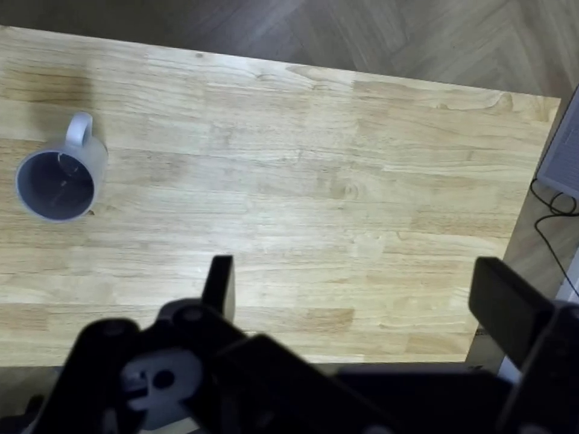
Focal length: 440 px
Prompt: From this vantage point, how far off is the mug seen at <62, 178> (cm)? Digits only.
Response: 58

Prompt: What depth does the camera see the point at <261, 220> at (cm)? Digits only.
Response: 68

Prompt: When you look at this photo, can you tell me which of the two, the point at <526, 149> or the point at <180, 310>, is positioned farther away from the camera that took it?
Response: point at <526, 149>

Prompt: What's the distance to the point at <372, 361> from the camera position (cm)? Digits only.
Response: 85

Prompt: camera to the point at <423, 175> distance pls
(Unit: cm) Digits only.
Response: 71

